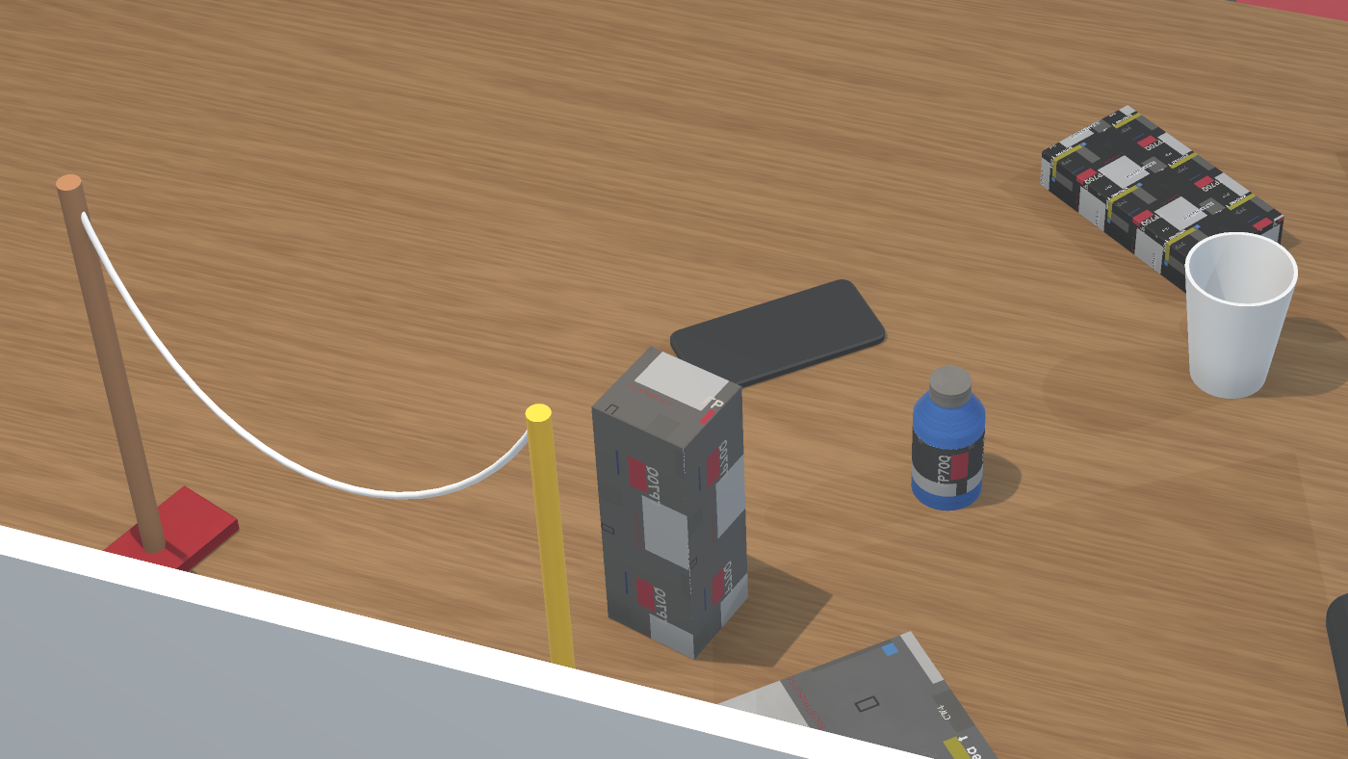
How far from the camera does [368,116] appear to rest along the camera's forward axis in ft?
8.124

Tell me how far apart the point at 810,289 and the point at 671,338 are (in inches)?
4.72

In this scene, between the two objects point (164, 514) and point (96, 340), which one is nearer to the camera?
point (96, 340)

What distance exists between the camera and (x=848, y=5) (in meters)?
2.562

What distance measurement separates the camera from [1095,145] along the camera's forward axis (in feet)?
7.728

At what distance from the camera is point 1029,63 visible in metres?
2.494

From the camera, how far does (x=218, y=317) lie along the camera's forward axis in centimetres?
230.2

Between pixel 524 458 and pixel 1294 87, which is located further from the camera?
pixel 1294 87

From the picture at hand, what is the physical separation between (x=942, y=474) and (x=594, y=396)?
28.7cm

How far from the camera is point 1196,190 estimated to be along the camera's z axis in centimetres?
231.2

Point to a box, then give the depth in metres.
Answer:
[1151,191], 2.313 metres

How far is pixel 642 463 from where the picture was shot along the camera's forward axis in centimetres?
192.1

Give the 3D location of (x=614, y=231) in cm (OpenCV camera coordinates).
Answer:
(-4.8, -11.9, 235.7)

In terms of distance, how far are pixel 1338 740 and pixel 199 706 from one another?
2.518ft

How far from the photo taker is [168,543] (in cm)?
210.7

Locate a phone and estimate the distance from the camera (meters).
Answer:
(781,334), 2.251 meters

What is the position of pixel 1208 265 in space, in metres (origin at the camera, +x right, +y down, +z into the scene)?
(0.399, -0.085, 2.180)

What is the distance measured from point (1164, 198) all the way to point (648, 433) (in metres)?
0.601
